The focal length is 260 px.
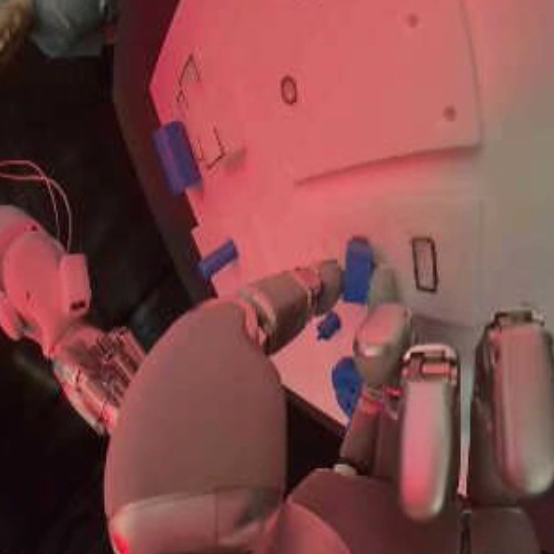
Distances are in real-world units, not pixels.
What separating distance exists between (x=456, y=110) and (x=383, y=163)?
41 mm

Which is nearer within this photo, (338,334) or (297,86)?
(297,86)

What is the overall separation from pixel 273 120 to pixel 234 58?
1.99 inches

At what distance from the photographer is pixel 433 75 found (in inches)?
2.78

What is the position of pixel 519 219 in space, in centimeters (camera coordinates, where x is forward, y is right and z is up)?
(6.7, 9.1, 2.2)

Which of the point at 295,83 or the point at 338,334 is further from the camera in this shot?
the point at 338,334

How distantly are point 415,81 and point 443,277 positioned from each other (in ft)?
0.227

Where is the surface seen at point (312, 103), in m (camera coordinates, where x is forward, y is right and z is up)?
(0.118, 0.015, 0.070)

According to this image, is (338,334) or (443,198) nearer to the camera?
(443,198)

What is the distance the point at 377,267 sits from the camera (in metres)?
0.124

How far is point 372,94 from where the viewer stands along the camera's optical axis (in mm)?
92

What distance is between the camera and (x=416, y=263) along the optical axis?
0.352 feet

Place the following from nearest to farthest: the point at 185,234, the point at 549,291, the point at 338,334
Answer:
the point at 549,291, the point at 338,334, the point at 185,234

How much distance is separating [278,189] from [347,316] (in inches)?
3.42

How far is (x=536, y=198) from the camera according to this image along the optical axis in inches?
2.34

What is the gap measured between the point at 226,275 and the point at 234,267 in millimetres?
25

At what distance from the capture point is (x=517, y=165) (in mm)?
62

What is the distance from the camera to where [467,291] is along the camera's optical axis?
0.092m

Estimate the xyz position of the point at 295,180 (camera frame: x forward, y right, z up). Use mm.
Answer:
(150, 10, 47)

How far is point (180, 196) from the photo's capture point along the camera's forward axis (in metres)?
0.353

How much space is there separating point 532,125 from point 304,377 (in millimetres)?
275

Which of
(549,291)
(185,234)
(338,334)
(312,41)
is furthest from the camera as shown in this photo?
(185,234)

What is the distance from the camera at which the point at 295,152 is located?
14.1 centimetres
